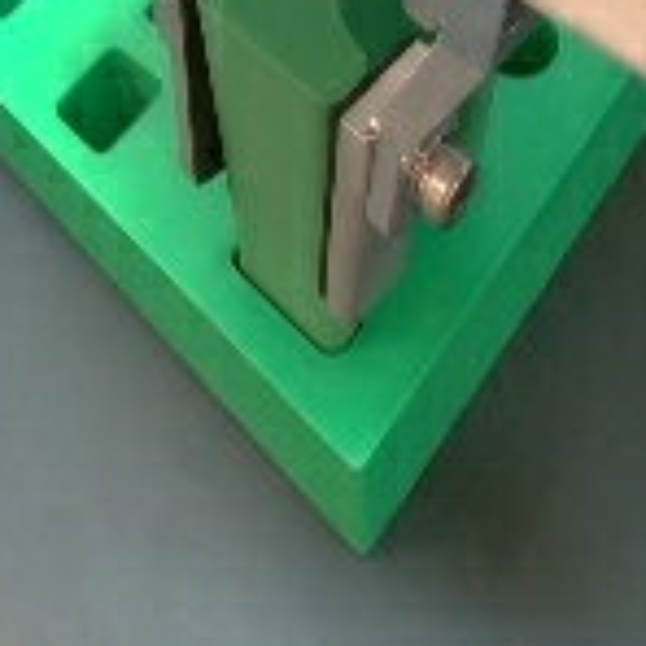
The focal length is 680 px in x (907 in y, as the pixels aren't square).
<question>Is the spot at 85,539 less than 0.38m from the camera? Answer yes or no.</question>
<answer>Yes</answer>
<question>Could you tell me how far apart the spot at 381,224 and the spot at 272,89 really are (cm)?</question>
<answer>2.5cm</answer>
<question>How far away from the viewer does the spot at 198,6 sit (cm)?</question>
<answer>12.1cm</answer>
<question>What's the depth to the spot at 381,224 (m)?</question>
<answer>0.115m</answer>
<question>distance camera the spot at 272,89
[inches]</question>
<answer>4.6in</answer>
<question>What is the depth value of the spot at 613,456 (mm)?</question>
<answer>198mm</answer>
